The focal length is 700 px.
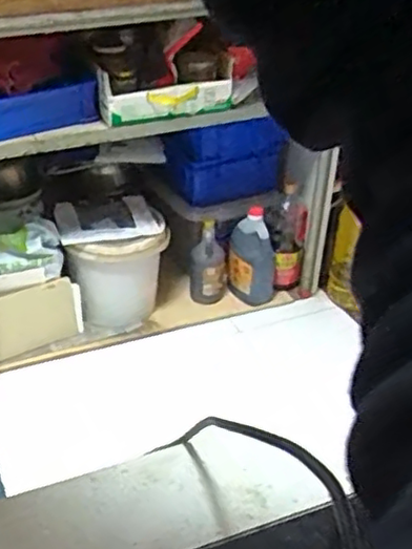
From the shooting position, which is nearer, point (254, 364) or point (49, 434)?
point (254, 364)

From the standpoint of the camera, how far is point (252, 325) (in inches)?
70.74

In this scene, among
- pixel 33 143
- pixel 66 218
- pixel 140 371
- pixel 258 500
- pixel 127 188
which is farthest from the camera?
pixel 140 371

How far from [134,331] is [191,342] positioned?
221 millimetres

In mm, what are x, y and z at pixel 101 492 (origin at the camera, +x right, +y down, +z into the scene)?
(-57, 120, 376)

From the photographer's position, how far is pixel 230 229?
1.795 meters

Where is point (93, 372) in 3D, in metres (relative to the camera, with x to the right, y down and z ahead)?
(-0.334, 0.290, 2.042)

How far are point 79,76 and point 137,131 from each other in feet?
0.532

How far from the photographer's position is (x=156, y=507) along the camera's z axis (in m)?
0.372

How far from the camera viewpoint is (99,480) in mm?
384

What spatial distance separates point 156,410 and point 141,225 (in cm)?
58.7

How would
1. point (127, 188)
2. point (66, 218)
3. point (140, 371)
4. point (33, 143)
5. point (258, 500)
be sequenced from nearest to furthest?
point (258, 500) → point (33, 143) → point (66, 218) → point (127, 188) → point (140, 371)

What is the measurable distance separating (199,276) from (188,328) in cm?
17.0

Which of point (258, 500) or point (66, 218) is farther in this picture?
point (66, 218)

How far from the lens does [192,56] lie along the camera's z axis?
1.479 metres

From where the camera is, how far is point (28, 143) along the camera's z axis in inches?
53.37

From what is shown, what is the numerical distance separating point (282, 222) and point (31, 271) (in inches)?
24.74

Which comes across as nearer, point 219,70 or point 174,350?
point 219,70

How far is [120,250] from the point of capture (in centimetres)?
158.1

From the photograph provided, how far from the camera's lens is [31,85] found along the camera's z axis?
143.2 cm

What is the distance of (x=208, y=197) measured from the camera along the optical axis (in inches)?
69.94

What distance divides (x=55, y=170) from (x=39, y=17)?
0.518 meters

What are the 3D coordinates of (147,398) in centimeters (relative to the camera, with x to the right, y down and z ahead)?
(-16.7, 35.5, 198.0)
